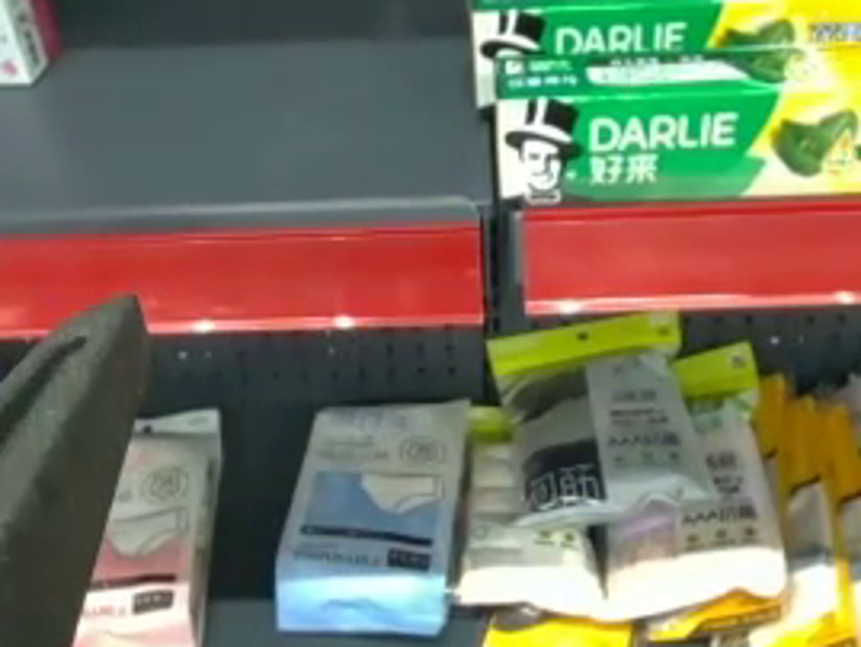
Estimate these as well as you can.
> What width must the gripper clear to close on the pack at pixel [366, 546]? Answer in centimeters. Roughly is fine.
12
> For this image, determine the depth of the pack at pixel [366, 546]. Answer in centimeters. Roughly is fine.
75
